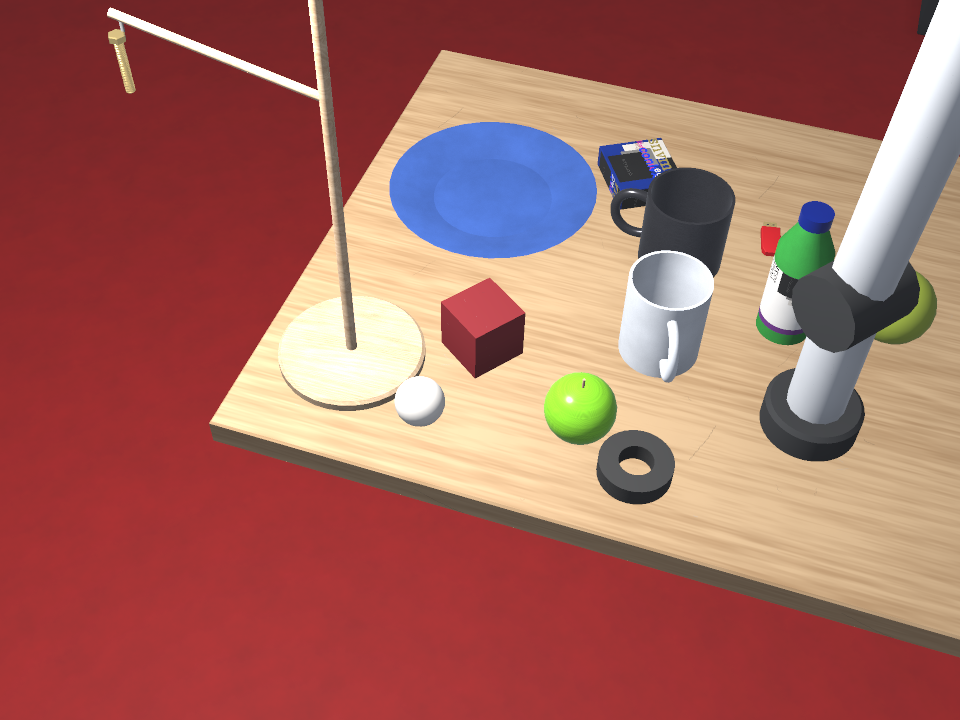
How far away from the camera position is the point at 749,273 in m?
1.203

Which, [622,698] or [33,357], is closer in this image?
[622,698]

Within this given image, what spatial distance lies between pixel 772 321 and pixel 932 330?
17.1 cm

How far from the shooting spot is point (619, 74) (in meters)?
2.717

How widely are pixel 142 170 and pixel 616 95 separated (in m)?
1.386

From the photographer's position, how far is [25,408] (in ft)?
6.671

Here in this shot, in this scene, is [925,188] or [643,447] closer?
[925,188]

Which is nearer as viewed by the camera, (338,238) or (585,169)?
(338,238)

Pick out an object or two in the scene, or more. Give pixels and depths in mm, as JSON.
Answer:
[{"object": "bottle", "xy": [792, 265], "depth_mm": 1063}, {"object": "block", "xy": [482, 327], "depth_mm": 1069}]

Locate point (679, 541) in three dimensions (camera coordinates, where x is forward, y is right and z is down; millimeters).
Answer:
(987, 171, 156)

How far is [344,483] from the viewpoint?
193.8 cm

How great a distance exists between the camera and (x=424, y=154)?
1.301 meters

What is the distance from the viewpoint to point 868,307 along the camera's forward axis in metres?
0.905

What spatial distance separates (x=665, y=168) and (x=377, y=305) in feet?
1.205

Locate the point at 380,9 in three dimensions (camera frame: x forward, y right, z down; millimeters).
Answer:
(2884, -250, -879)

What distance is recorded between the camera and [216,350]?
212.9cm

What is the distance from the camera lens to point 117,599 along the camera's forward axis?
178.8cm

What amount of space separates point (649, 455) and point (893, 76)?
2.036 m
